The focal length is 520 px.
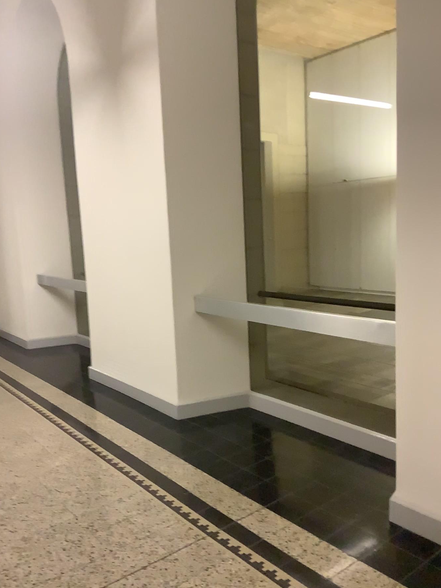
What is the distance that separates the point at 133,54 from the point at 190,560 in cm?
352

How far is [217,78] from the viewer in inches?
156

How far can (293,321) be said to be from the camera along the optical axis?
3.27 metres

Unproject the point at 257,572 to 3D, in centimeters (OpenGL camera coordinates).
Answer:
(16, -120, -227)

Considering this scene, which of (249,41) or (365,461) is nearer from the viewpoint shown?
(365,461)

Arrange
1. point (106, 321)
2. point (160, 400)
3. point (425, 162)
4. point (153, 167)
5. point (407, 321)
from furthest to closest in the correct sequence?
1. point (106, 321)
2. point (160, 400)
3. point (153, 167)
4. point (407, 321)
5. point (425, 162)

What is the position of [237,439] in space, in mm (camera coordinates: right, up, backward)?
(117, -1012, -3654)

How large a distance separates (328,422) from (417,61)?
2340 millimetres

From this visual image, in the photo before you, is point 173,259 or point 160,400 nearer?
point 173,259

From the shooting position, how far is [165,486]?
304 centimetres

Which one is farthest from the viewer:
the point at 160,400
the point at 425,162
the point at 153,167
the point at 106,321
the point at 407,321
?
the point at 106,321

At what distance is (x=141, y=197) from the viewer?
4.21m

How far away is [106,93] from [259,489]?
3441 mm

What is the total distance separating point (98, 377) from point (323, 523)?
293cm

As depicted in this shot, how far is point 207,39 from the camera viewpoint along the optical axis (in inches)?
153

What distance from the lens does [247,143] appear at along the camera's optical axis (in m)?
4.10

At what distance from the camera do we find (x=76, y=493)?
9.79 feet

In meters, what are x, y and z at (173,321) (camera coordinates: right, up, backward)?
(-0.37, -0.21, -4.06)

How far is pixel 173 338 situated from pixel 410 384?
204 centimetres

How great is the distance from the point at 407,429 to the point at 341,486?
2.16ft

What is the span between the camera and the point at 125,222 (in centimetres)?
456

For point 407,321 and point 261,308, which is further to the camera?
point 261,308

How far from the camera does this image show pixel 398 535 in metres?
2.46
